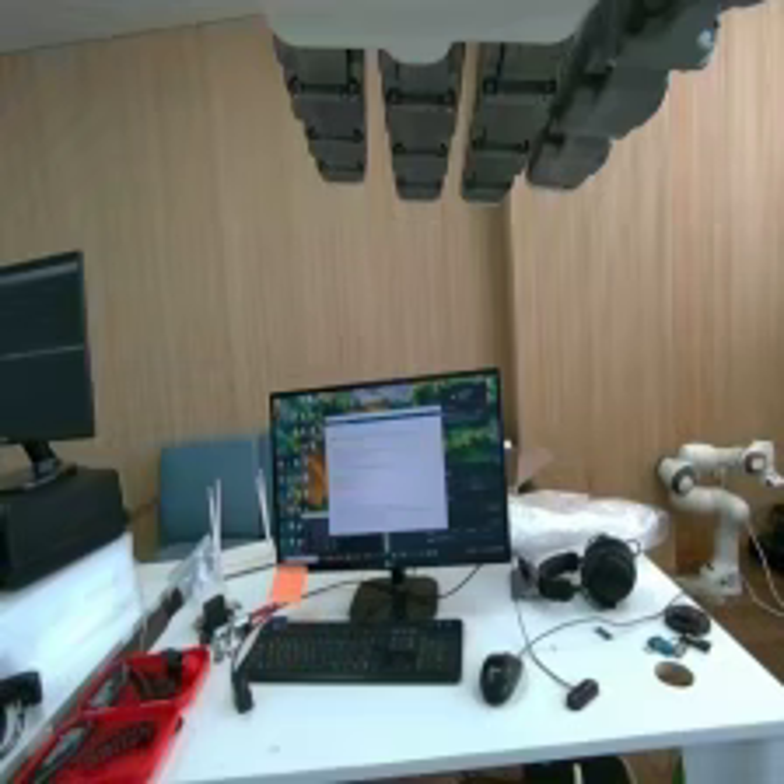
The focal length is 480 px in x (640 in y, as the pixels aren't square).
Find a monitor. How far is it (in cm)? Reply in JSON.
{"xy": [397, 477], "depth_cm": 110.2}
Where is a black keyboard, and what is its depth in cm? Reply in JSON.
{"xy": [288, 652], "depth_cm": 97.8}
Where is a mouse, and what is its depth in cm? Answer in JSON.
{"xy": [502, 673], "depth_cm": 82.3}
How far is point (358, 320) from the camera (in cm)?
289.0
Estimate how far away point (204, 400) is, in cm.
293.4
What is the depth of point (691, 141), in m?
2.664
